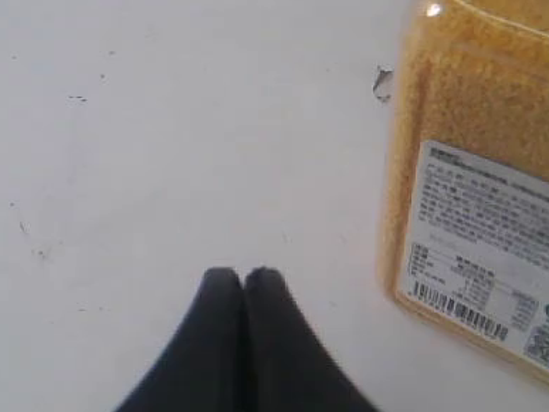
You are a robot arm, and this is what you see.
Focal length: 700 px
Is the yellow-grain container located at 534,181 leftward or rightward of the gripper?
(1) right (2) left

(1)

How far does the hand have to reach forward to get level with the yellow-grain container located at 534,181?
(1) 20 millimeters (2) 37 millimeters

(2)

